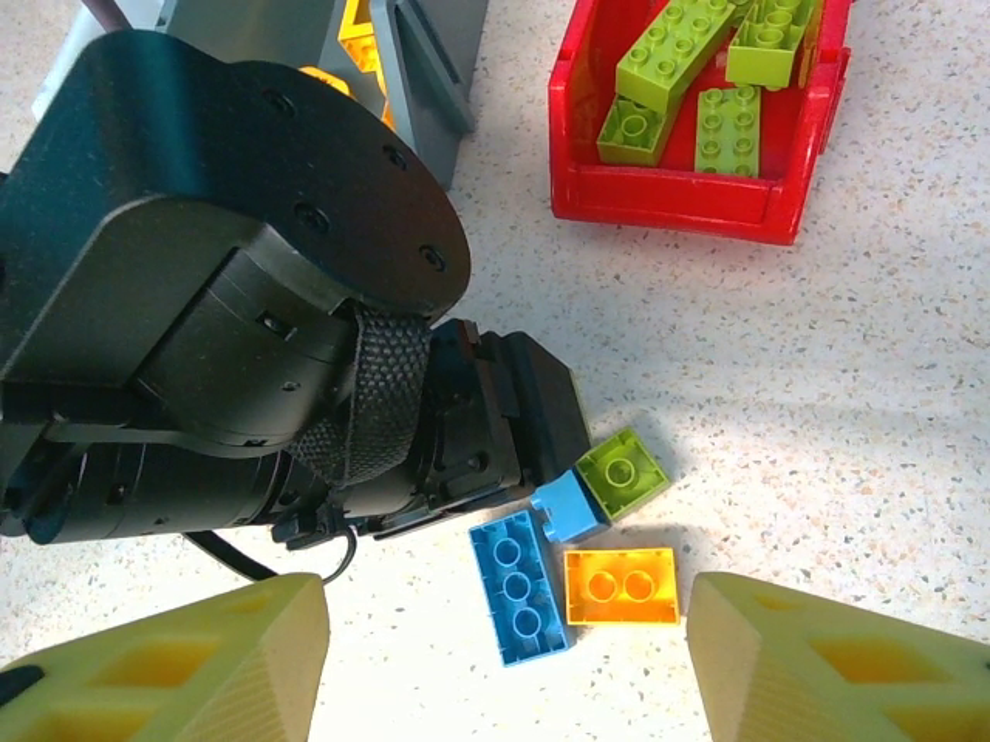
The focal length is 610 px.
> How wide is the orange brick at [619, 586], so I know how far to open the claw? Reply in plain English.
I'd put it at 1.2 inches.
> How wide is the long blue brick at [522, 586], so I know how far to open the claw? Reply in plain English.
I'd put it at 1.2 inches.
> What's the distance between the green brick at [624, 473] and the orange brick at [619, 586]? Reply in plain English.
I'd say 2.0 inches.
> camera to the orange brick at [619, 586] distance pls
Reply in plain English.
Depth: 10.5 inches.
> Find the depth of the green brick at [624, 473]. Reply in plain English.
About 11.0 inches from the camera.
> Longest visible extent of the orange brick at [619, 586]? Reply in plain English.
Approximately 1.9 inches.
